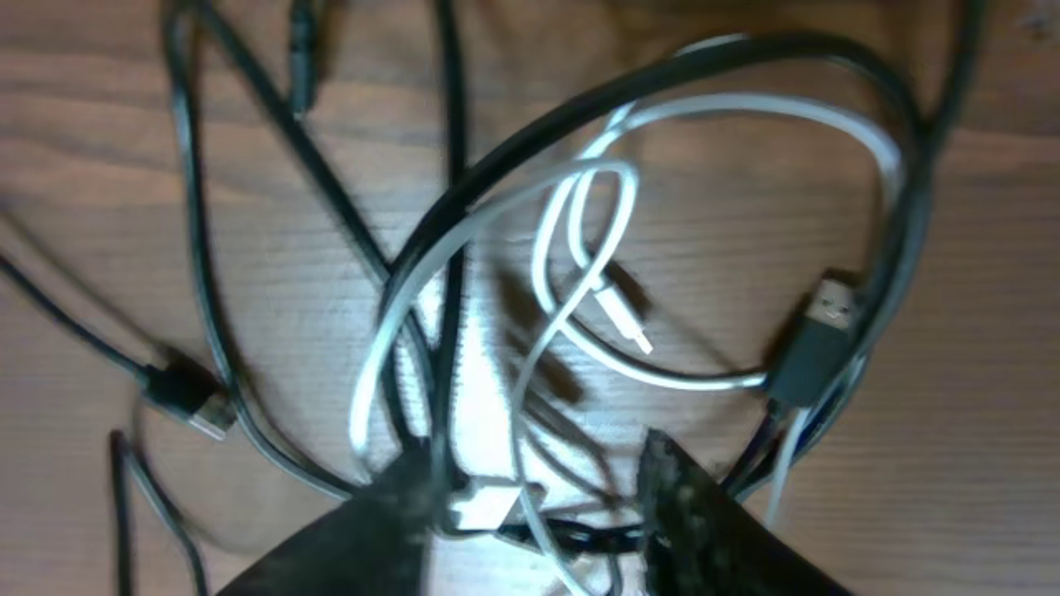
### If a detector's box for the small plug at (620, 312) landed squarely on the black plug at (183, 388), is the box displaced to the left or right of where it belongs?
left

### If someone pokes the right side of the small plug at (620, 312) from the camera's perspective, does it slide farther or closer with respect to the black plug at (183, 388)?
closer

